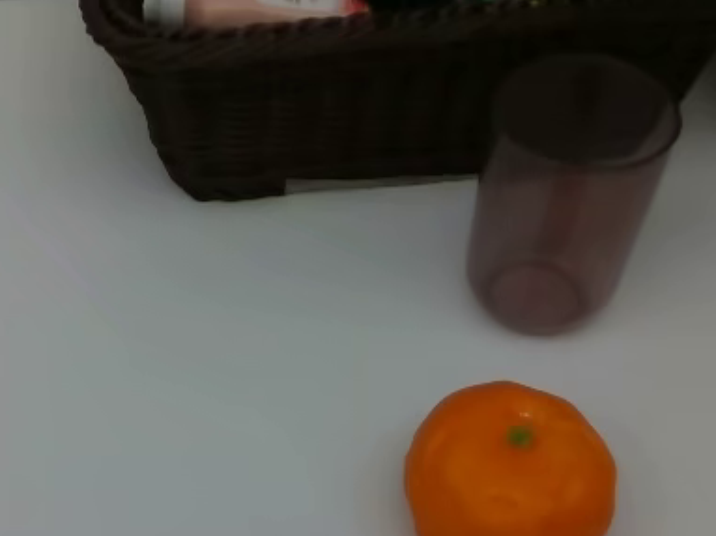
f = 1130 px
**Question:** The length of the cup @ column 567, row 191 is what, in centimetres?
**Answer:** In real life, the cup @ column 567, row 191 is about 11.6 centimetres long.

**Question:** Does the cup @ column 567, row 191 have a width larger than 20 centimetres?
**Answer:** No

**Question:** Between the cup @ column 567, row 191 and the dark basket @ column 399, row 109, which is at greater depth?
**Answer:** Between the cup @ column 567, row 191 and the dark basket @ column 399, row 109, the object deeper in the scene is the dark basket.

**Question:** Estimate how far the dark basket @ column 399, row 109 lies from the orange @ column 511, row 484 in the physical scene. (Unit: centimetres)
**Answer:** As the crow flies, the orange @ column 511, row 484 to the dark basket @ column 399, row 109 is 20.4 centimetres.

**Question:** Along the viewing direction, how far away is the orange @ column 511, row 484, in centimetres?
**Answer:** The camera is separated from the orange @ column 511, row 484 by 39.2 centimetres.

